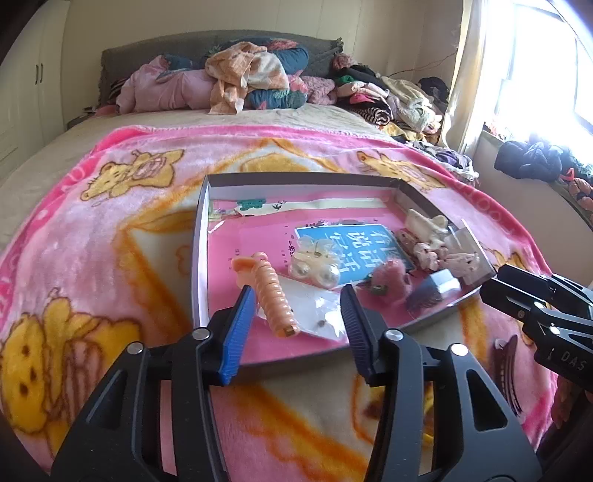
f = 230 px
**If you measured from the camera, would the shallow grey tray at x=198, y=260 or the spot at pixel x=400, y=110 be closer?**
shallow grey tray at x=198, y=260

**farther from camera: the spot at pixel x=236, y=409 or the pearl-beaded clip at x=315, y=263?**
pearl-beaded clip at x=315, y=263

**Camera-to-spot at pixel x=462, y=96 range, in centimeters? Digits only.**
115.6

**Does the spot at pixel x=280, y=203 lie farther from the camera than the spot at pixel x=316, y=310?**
yes

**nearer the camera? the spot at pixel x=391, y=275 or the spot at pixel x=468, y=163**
spot at pixel x=391, y=275

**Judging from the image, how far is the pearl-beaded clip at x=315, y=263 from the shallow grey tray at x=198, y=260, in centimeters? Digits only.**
9.2

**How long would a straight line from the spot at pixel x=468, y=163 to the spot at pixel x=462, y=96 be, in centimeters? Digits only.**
59.5

